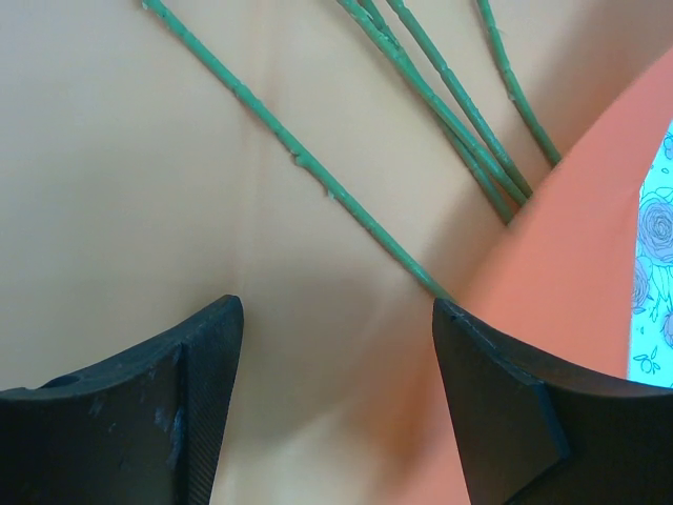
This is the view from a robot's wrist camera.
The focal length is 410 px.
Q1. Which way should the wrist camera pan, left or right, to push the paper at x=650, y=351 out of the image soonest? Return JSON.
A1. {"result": "left"}

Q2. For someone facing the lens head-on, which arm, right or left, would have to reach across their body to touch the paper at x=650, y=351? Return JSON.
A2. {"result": "right"}

